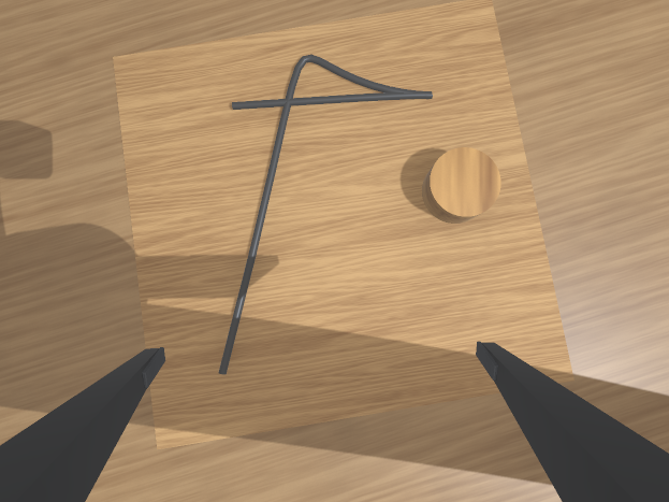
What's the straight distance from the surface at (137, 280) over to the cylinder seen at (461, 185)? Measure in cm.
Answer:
21.4
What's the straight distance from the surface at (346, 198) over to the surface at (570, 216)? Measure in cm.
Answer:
14.8
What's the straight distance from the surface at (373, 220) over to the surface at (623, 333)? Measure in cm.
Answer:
17.5
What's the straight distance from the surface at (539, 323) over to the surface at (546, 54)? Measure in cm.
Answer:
18.3
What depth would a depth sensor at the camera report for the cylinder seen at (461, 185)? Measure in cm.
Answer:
25.2
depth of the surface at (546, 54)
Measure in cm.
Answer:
28.6
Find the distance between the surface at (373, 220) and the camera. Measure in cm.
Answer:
27.5
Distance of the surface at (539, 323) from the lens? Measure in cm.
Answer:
26.7
